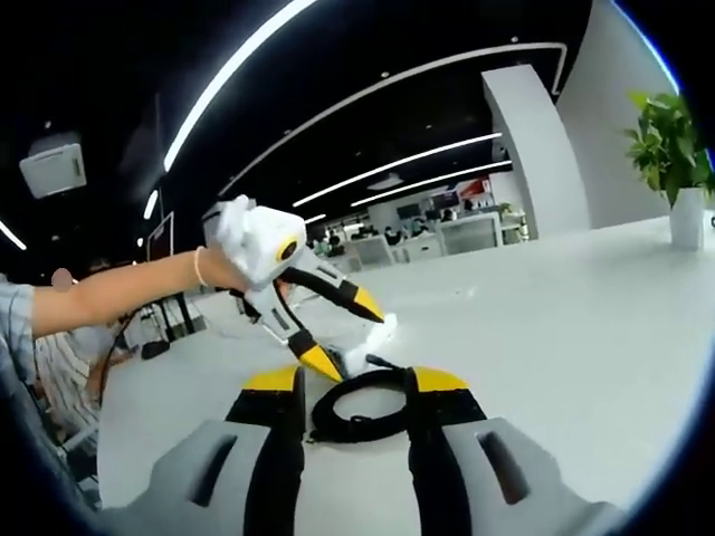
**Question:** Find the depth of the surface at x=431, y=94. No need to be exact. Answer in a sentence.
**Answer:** The z-distance from the camera to the surface at x=431, y=94 is 2.4 meters.

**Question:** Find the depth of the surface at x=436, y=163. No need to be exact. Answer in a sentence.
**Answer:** The z-distance from the camera to the surface at x=436, y=163 is 4.6 meters.

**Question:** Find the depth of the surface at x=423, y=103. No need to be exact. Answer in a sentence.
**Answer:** The z-distance from the camera to the surface at x=423, y=103 is 2.7 meters.

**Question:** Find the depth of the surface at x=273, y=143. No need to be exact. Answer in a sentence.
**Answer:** The z-distance from the camera to the surface at x=273, y=143 is 3.1 meters.

